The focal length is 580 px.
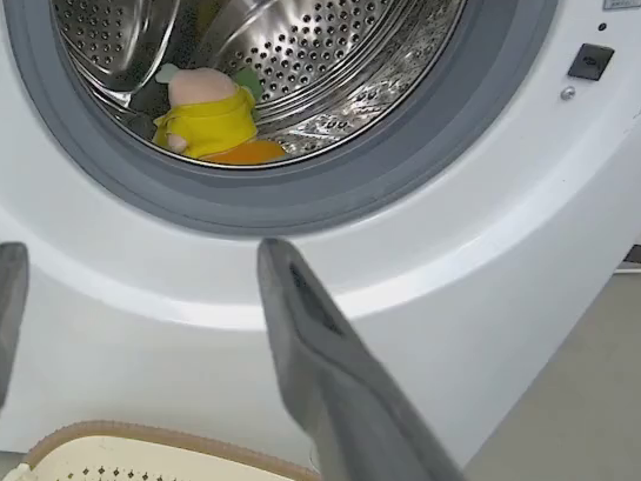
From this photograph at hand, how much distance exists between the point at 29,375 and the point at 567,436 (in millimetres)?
698

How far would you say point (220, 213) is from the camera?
43.1 cm

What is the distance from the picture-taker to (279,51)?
2.487 feet

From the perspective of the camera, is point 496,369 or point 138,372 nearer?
point 138,372

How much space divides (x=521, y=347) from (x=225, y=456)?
267mm

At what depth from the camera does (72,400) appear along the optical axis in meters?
0.486

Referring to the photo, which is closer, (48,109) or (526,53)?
(48,109)

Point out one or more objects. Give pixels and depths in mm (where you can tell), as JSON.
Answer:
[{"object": "doll", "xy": [211, 117], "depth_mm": 571}, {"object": "plush toy", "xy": [248, 152]}]

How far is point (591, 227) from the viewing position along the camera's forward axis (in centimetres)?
48.2

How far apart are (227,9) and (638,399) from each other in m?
0.800

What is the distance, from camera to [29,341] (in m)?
0.434

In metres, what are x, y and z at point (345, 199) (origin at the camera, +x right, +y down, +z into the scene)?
(0.015, -0.031, 0.446)

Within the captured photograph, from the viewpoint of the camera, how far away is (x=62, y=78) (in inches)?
13.41

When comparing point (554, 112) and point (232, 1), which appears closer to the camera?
point (554, 112)

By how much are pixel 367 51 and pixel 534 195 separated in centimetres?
38.3

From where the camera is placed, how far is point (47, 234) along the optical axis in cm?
40.3

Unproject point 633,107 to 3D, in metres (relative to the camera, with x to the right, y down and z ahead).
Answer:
(0.197, -0.087, 0.435)

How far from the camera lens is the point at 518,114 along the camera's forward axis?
0.437 m
